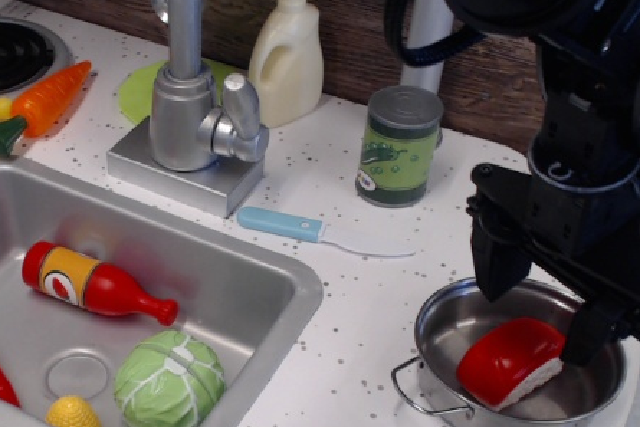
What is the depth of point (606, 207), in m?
0.35
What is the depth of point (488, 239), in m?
0.40
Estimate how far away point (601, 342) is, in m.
0.38
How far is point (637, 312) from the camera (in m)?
0.36
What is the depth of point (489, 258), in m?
0.41
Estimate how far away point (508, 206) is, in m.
0.39
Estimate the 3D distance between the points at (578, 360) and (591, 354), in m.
0.01
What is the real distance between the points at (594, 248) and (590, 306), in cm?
2.5
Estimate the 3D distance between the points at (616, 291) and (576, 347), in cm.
3.9
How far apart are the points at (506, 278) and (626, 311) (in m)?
0.07
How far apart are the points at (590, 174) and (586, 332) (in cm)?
8.2
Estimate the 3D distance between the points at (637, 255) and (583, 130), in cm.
7.2
